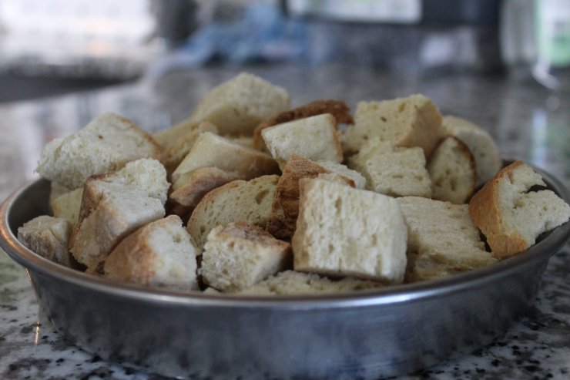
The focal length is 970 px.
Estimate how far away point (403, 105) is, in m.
0.401
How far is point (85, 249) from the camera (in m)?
0.334
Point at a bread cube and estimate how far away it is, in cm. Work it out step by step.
Location: (95, 150)
Endpoints: (36, 169), (149, 135)
Apparent size = √((149 - 36)² + (169 - 135)²) = 118 px
Real size ≈ 4.6 cm
Distance = focal length · real size / apparent size = 970 · 4.6 / 118 = 37.8 cm
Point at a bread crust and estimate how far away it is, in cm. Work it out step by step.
Location: (304, 113)
Endpoints: (253, 130), (347, 106)
Apparent size = √((347 - 253)² + (130 - 106)²) = 97 px
Real size ≈ 4.0 cm
Distance = focal length · real size / apparent size = 970 · 4.0 / 97 = 40.0 cm
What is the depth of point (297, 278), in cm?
31.2
